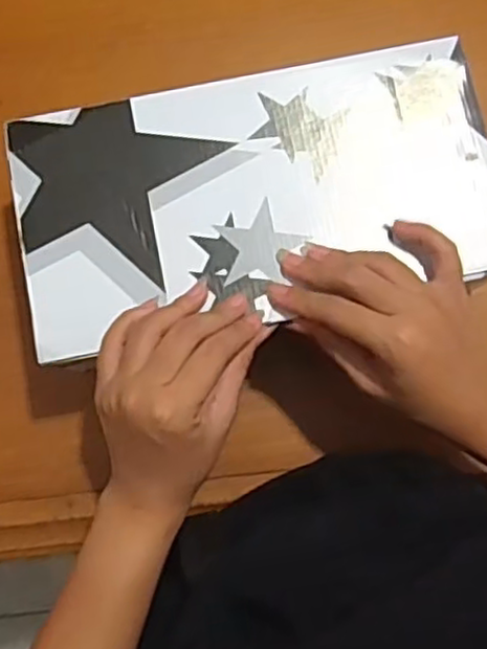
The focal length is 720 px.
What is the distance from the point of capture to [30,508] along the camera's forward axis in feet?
1.612

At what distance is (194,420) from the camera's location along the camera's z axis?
1.196 feet

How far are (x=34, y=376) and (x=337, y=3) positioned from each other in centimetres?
35.0

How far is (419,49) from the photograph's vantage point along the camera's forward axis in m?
0.416

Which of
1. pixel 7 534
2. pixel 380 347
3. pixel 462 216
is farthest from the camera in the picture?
pixel 7 534

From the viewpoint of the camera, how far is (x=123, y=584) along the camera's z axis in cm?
38.0

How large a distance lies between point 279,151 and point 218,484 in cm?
21.9

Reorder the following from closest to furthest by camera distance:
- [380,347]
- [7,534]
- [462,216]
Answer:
[380,347] → [462,216] → [7,534]

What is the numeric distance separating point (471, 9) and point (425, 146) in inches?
7.15

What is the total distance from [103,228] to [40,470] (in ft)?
0.592

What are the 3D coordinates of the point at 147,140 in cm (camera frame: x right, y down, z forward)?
(-5.7, -10.9, 41.4)

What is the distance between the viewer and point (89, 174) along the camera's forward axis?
1.347 feet

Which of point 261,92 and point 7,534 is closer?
point 261,92

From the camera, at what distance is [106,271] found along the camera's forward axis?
40.6 cm

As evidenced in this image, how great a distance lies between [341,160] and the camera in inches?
16.36

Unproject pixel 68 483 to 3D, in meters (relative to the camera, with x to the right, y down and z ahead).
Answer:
(-0.115, 0.102, 0.491)

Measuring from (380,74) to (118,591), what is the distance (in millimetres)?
319

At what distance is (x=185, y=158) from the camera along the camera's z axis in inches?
16.32

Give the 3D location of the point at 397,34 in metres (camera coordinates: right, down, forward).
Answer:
(0.115, -0.218, 0.516)

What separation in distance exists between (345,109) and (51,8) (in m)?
0.262

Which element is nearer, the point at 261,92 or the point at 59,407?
the point at 261,92

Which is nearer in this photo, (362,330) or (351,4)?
(362,330)

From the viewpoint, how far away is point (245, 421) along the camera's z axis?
0.496 meters
